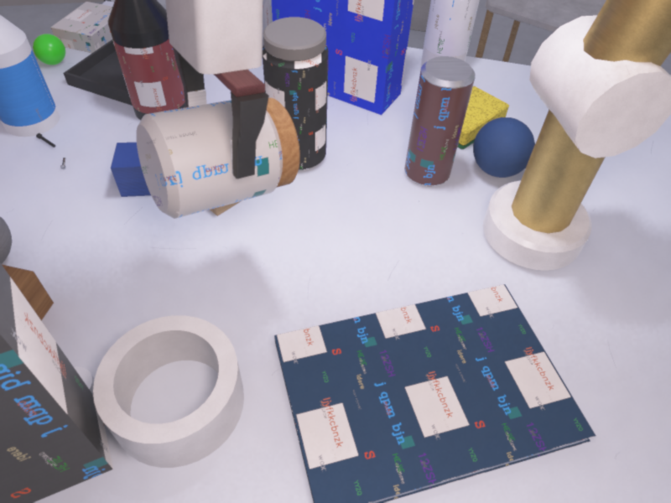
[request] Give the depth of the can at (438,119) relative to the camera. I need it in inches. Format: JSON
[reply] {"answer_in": 21.1}
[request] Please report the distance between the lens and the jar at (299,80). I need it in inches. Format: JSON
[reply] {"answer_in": 20.7}
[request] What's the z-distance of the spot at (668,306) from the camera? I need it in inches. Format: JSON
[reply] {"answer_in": 20.1}
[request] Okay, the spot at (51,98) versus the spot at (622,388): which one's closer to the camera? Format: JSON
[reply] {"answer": "spot at (622,388)"}
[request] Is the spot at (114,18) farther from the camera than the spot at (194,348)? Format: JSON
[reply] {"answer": true}
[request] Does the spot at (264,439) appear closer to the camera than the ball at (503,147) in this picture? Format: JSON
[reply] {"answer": true}
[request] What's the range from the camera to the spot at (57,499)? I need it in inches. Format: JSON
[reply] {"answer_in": 15.2}
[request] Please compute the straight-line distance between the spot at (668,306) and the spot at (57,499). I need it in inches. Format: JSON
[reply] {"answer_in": 21.4}
